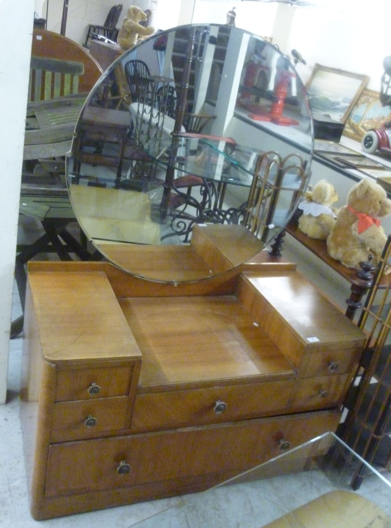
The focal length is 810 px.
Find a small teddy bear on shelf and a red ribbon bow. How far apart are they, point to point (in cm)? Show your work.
Small teddy bear on shelf: at (318, 211), depth: about 302.3 cm
Red ribbon bow: at (364, 220), depth: about 284.3 cm
Difference in the image plane: about 14.1 cm
Depth difference = 302.3 - 284.3 = 18.0 cm
Total distance = sqrt(difference in the image plane^2 + depth difference^2) = sqrt(14.1^2 + 18.0^2) = 22.9 cm
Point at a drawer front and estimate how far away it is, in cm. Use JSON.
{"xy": [178, 453], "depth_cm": 238.8}
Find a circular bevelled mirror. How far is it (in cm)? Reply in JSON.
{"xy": [191, 153], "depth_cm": 258.9}
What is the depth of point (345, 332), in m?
2.497
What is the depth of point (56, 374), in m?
2.132
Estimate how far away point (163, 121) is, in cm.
247.3
